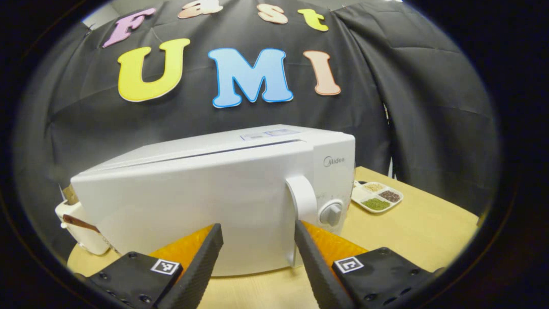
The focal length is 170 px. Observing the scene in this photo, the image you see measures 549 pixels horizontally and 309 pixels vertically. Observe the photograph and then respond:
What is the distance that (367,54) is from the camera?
0.771 metres

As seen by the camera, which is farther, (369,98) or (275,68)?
(369,98)

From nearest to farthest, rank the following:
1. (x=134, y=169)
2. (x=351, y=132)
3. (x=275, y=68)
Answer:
(x=134, y=169)
(x=275, y=68)
(x=351, y=132)

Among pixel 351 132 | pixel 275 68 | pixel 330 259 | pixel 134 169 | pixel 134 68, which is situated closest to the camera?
pixel 330 259

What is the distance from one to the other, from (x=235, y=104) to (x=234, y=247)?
0.578 m

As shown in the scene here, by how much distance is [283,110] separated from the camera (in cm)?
69.5

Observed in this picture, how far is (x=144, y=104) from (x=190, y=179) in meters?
0.559

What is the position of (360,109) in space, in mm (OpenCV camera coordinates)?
(509, -291, 823)

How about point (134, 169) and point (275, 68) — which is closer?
point (134, 169)

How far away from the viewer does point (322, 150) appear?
0.615 ft

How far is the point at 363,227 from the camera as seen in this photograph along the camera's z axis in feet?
1.073

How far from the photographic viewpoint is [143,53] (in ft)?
1.288

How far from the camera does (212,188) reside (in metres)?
0.153

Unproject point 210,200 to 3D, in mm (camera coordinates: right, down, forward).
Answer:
(-67, 55, 155)

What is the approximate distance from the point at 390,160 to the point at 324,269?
1186mm

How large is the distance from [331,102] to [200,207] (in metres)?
0.832

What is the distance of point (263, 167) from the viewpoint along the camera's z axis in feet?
0.538

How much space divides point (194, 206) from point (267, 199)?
81 mm

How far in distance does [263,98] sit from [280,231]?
0.606 metres

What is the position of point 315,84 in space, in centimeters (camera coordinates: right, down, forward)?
(22.1, -40.5, 74.6)

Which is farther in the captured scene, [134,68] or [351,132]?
[351,132]

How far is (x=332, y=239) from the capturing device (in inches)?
4.15

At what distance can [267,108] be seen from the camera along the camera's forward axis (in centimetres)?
66.5
